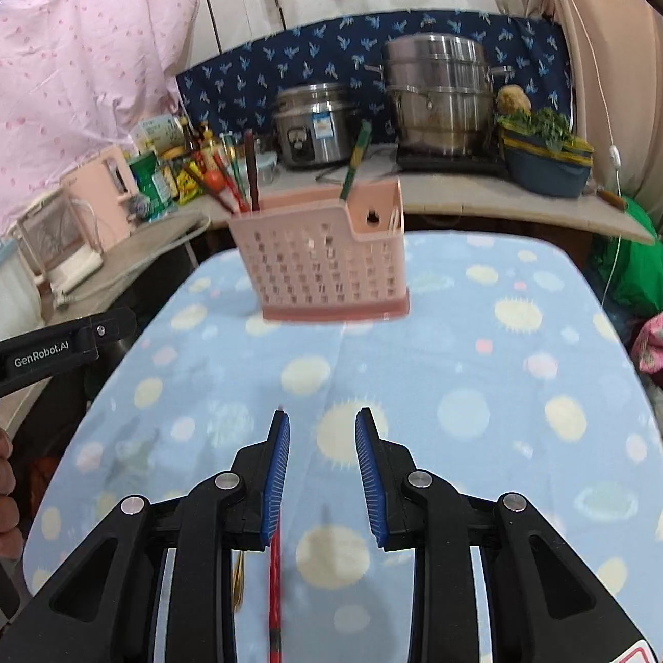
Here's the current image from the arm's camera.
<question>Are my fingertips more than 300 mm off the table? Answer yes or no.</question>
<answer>No.</answer>
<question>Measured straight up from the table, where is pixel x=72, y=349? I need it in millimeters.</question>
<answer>189 mm.</answer>
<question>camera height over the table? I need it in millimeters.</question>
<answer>239 mm.</answer>
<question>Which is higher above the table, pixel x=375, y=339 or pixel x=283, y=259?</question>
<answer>Pixel x=283, y=259.</answer>
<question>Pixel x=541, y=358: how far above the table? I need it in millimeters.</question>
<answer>0 mm.</answer>
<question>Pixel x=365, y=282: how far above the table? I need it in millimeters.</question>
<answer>51 mm.</answer>
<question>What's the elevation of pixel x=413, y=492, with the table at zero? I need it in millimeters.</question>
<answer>158 mm.</answer>
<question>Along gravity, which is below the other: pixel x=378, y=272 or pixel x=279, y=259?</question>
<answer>Pixel x=378, y=272.</answer>
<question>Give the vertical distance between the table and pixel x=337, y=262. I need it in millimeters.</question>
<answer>78 mm.</answer>
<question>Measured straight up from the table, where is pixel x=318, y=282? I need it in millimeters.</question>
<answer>56 mm.</answer>
